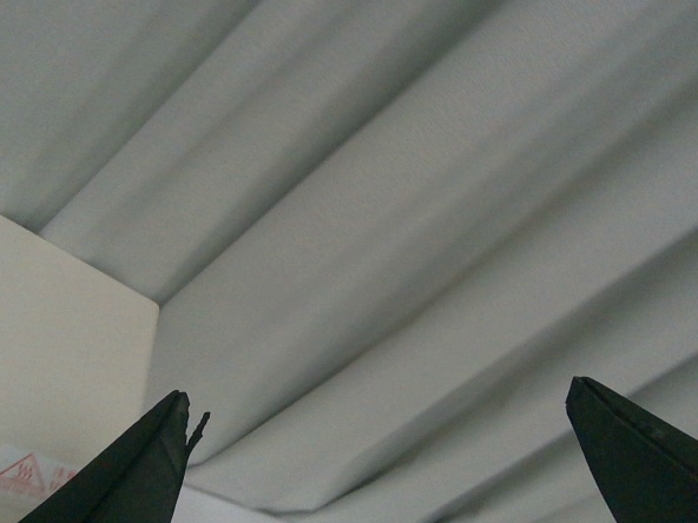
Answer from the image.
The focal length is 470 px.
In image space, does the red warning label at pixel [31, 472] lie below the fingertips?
yes
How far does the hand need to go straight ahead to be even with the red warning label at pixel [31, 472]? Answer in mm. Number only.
66
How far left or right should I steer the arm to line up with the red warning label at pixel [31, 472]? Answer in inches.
5.6 to the left
